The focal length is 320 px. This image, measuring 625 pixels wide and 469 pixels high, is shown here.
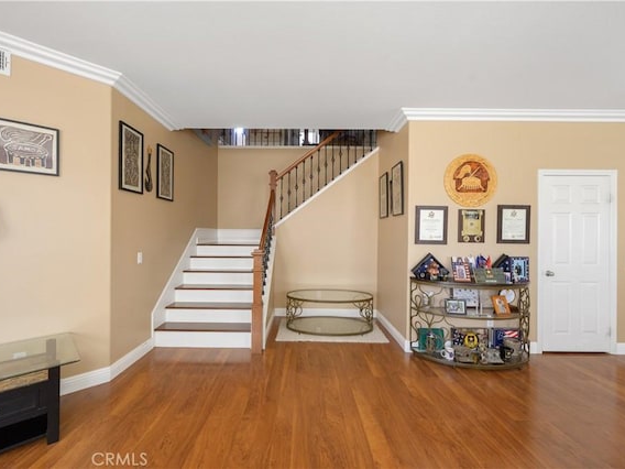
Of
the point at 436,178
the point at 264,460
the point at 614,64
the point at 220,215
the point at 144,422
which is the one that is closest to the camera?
the point at 264,460

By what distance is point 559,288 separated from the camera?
390 centimetres

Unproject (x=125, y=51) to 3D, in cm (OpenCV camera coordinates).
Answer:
(-152, -149, 252)

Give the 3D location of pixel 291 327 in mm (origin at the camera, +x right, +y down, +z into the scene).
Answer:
(-322, 1362, 4621)

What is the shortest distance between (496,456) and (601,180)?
11.8ft

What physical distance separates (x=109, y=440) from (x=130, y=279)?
5.30 ft

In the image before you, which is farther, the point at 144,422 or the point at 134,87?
the point at 134,87

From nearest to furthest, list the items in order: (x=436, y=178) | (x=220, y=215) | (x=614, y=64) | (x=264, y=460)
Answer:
1. (x=264, y=460)
2. (x=614, y=64)
3. (x=436, y=178)
4. (x=220, y=215)

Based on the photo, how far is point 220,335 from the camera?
12.4 feet

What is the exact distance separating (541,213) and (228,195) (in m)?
5.08

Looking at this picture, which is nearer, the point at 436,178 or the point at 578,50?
the point at 578,50

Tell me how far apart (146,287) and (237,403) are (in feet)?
6.13

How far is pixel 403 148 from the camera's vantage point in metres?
4.10

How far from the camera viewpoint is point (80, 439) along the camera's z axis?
6.96 feet

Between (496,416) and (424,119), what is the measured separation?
3.10m

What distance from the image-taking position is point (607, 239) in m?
3.91

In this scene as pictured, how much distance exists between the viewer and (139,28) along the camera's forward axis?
2.22 metres

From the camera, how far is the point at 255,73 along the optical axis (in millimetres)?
2862

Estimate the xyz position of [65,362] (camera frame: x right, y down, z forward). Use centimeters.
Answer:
(-171, 89, 213)

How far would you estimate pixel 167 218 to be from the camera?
13.9 feet

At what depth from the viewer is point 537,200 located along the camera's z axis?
388 centimetres

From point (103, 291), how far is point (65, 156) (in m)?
1.24
